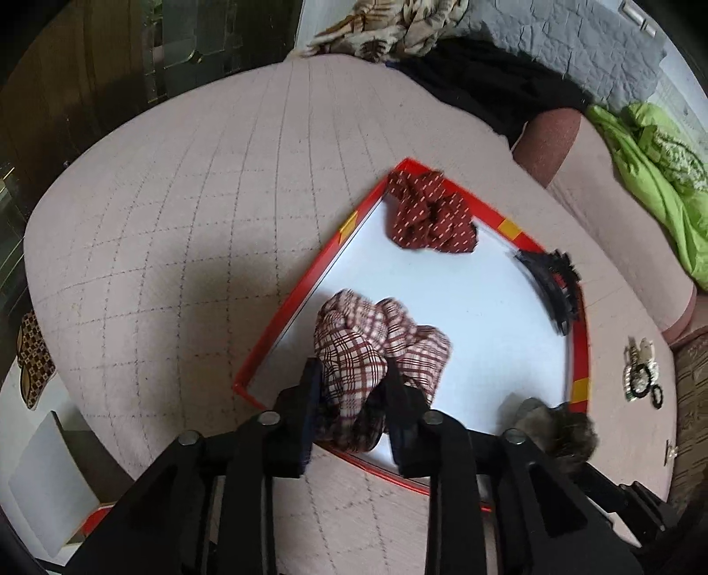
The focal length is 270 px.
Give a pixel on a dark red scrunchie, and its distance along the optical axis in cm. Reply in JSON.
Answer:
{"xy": [432, 221], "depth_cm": 19.9}

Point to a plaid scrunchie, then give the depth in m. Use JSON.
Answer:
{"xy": [376, 350], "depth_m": 0.115}

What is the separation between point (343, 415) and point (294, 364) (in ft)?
0.20

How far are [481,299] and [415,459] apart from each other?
0.18m

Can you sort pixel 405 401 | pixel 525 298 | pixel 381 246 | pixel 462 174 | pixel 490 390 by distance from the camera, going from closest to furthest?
pixel 405 401
pixel 490 390
pixel 381 246
pixel 525 298
pixel 462 174

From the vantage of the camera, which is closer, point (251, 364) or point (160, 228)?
point (251, 364)

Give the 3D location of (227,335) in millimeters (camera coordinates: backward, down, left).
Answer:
(-155, 24, 77)

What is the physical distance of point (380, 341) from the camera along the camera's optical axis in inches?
4.71

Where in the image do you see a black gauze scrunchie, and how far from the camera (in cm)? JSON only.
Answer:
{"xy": [553, 425], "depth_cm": 13.4}

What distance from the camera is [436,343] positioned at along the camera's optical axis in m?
0.14

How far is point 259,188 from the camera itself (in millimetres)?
221

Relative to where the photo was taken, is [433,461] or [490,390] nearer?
[433,461]

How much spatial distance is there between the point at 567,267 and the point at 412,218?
0.611 ft

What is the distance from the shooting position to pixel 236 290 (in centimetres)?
17.0

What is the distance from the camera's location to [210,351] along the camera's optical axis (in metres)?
0.15

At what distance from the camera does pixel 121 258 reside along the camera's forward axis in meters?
0.16

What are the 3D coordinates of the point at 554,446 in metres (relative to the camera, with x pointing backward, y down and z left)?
(-0.125, 0.102, -0.137)

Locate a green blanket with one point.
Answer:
(651, 177)

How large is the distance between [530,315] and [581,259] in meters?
0.26

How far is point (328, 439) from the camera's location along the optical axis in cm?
10.3

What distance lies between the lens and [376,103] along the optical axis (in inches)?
14.85
